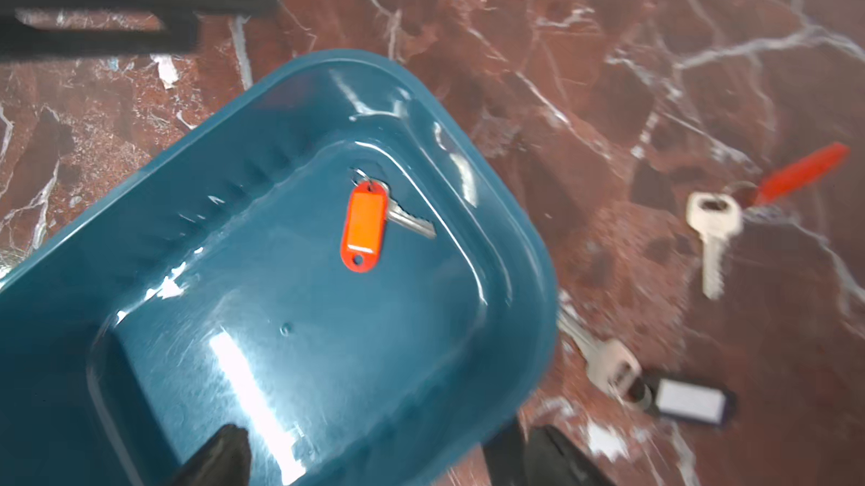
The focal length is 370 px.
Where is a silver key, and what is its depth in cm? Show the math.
Pixel: (715, 213)
Edges: (714, 193), (714, 298)
Span in pixels = 298 - 193 = 105 px
Physical span ≈ 5.3 cm
Distance = focal length * physical span / span in pixels = 370 * 5.3 / 105 = 18.7 cm
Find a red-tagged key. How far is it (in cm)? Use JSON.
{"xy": [817, 163], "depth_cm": 18.5}
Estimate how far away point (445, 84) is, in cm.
22.6
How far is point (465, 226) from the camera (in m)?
0.206
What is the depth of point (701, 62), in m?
0.215
